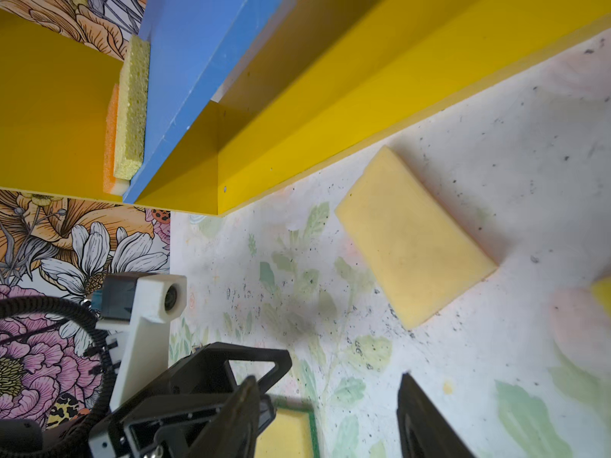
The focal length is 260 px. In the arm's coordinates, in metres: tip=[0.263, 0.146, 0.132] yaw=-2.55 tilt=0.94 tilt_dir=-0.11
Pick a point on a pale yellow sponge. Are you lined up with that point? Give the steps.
Pale yellow sponge: pixel (412, 237)
Going straight down, the gripper lands at: (453, 329)
Error right in the picture ≈ -0.018 m
Error up in the picture ≈ 0.061 m
Picture right, in the arm's axes = (cos(yaw), sin(yaw)) = (cos(-2.55), sin(-2.55)) = (-0.830, -0.558)
Picture up, in the arm's axes = (-sin(yaw), cos(yaw)) = (0.558, -0.830)
Move = error right · picture right + error up · picture up = -0.018 · (-0.830, -0.558) + 0.061 · (0.558, -0.830) = (0.049, -0.041) m
New position = tip + move = (0.263, 0.146) + (0.049, -0.041) = (0.312, 0.105) m
Length of the move = √(0.049² + (-0.041)²) = 0.064 m
Lined up (within 0.02 m)? 0.064 ≥ 0.02, so no
